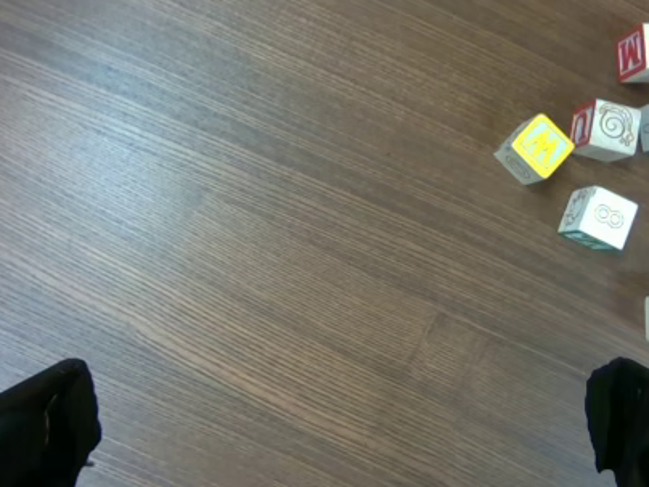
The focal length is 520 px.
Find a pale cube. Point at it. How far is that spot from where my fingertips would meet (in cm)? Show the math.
Where the fingertips would meet: at (345, 386), depth ≈ 9.5 cm
Pale cube: at (598, 217), depth ≈ 31.2 cm
Forward = object depth - fingertip depth = 31.2 - 9.5 = 21.7 cm
Right of the fingertips ≈ 15.0 cm
Down from the fingertips ≈ -2.4 cm
Distance = sqrt(forward^2 + right^2 + down^2) = sqrt(21.7^2 + 15.0^2 + (-2.4)^2) = 26.5 cm
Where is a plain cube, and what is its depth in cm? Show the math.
Pixel: (604, 121)
Opposite edges: (598, 159), (612, 103)
Size in pixels = sqrt((612 - 598)^2 + (159 - 103)^2) = 58 px
Actual size ≈ 3.5 cm
Depth = focal length * actual size / size in pixels = 520 * 3.5 / 58 = 31.4 cm
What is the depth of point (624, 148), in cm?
31.9
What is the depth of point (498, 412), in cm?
32.5
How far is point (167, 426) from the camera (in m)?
0.308
